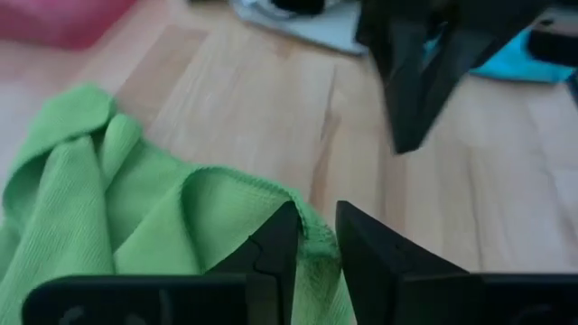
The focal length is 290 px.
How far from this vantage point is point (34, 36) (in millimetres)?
280

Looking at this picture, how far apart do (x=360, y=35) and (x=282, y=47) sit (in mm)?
158

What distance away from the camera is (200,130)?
0.241 metres

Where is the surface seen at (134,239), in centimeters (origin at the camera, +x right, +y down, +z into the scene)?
(-8.8, 4.2, 16.3)

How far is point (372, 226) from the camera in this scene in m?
0.083

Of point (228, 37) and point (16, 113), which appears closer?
point (16, 113)

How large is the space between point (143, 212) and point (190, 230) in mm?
46

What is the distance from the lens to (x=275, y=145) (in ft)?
0.775

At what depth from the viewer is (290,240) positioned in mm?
75

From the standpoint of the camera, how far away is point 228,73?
28.2 centimetres

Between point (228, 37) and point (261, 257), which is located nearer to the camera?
point (261, 257)

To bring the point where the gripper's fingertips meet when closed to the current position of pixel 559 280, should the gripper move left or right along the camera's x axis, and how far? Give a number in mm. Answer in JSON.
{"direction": "right", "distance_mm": 23}

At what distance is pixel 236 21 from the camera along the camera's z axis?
1.085ft

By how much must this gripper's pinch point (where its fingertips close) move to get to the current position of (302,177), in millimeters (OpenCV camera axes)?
(-2, -10, 112)

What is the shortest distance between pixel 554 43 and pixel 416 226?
0.132 m

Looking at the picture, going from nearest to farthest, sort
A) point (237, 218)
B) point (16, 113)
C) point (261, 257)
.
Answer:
point (261, 257)
point (237, 218)
point (16, 113)

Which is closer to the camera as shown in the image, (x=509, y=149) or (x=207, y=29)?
(x=509, y=149)

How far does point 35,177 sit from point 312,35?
0.269 m

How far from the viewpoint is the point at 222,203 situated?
166mm

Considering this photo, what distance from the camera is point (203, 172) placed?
16.7 centimetres

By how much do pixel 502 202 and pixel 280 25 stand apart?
26.9 cm

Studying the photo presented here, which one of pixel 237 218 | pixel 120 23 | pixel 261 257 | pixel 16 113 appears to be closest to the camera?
pixel 261 257

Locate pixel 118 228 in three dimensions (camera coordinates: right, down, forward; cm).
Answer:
(-10.9, 4.1, 18.4)

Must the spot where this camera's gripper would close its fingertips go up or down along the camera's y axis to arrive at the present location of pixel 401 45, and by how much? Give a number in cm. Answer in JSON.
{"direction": "up", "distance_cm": 7.3}

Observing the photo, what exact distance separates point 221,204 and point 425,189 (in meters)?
0.151

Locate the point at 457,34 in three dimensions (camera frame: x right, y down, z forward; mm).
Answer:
(73, -58, 128)

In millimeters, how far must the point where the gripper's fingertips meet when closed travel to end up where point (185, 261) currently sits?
85
